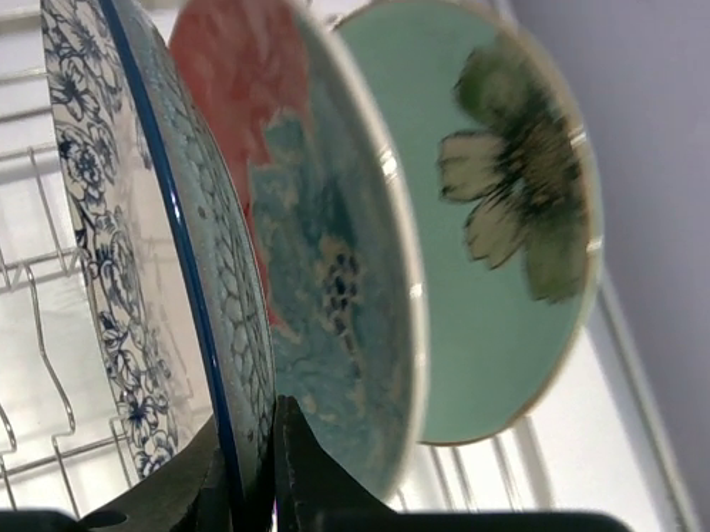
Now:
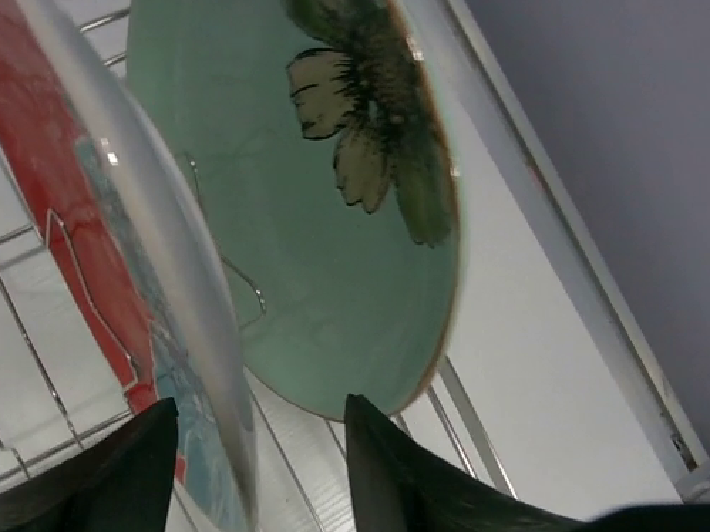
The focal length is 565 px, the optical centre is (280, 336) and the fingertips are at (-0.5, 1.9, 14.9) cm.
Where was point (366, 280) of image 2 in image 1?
[476, 324]
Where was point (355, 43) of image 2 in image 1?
[516, 135]
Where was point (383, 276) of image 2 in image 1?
[495, 322]
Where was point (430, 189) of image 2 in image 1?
[561, 258]
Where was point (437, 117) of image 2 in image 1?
[586, 206]
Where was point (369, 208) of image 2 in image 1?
[493, 264]
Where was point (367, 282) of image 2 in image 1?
[478, 325]
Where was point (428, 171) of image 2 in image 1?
[564, 243]
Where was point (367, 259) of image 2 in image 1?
[482, 306]
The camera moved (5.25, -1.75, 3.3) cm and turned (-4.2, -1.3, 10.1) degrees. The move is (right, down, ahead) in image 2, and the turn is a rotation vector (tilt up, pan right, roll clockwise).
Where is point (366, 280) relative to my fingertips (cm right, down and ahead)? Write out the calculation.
In image 1: (476, 324)
Lens distortion: small
With the camera's turn undone = (476, 324) rotated by (4.2, 1.3, -10.1) degrees = (483, 246)
Shift in x = 483 − 366 = 117 px
Pixels from centre = 483 − 280 = 203 px
Depth = (focal length × move right − pixels from centre × move ahead) ÷ shift = (565 × 5.25 − 203 × 3.3) ÷ 117 = (2966.25 − 669.9) ÷ 117 = 2296.35 ÷ 117 = 19.6 cm
Right of the camera = (x − centre x) × depth ÷ focal length = (366 − 280) × 19.6 ÷ 565 = 3.0 cm
Down from the camera = (y − centre y) × depth ÷ focal length = (280 − 336) × 19.6 ÷ 565 = -1.9 cm
From the fingertips = (right, down, depth) − fingertips = (3.0, -1.9, 19.6) − (-0.5, 1.9, 14.9) = (3.5, -3.8, 4.7) cm
Between the fingers? no
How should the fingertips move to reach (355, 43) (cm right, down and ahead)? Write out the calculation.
In image 1: (516, 135)
Lens distortion: small
With the camera's turn undone = (516, 135) rotated by (4.2, 1.3, -10.1) degrees = (495, 43)
Shift in x = 495 − 355 = 140 px
Pixels from centre = 495 − 280 = 215 px
Depth = (focal length × move right − pixels from centre × move ahead) ÷ shift = (565 × 5.25 − 215 × 3.3) ÷ 140 = (2966.25 − 709.5) ÷ 140 = 2256.75 ÷ 140 = 16.1 cm
Right of the camera ≈ 2.2 cm
Down from the camera ≈ -8.5 cm
From the fingertips = (right, down, depth) − fingertips = (2.2, -8.5, 16.1) − (-0.5, 1.9, 14.9) = (2.7, -10.4, 1.2) cm
Between the fingers? no
